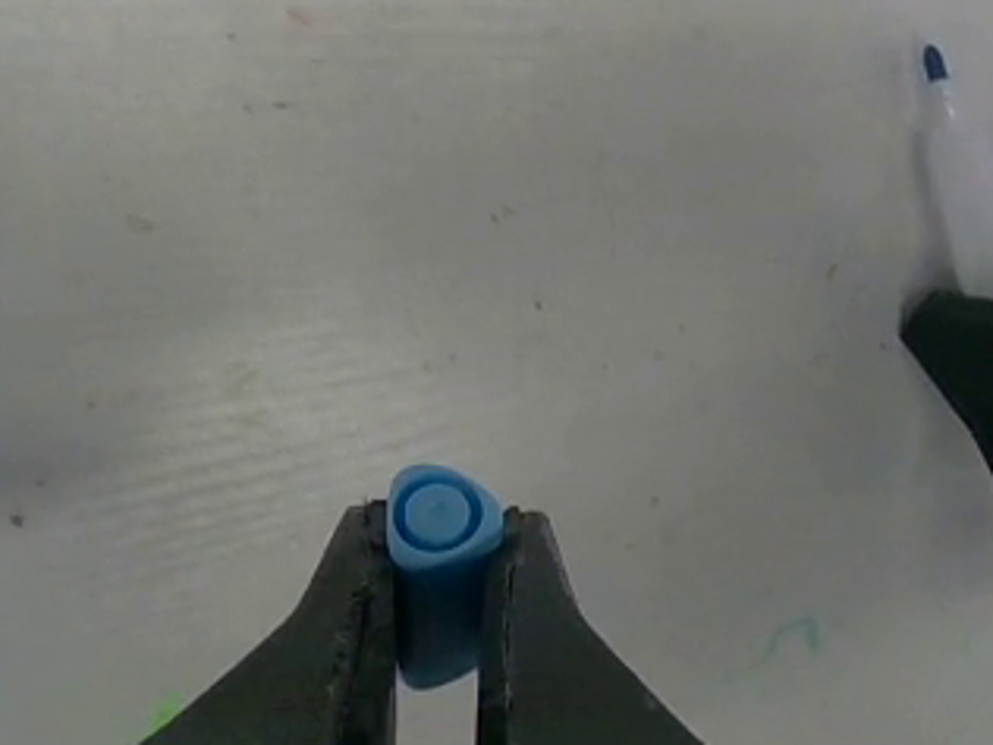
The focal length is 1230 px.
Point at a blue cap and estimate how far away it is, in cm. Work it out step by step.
Location: (444, 526)
Edge pixels: (446, 469), (446, 680)
Span in the image = 680 - 469 = 211 px
Physical span ≈ 2.3 cm
Distance from the camera = focal length · physical span / span in the image = 1230 · 2.3 / 211 = 13.4 cm
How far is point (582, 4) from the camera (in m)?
0.21
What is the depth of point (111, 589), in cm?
19.7
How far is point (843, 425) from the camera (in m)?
0.27
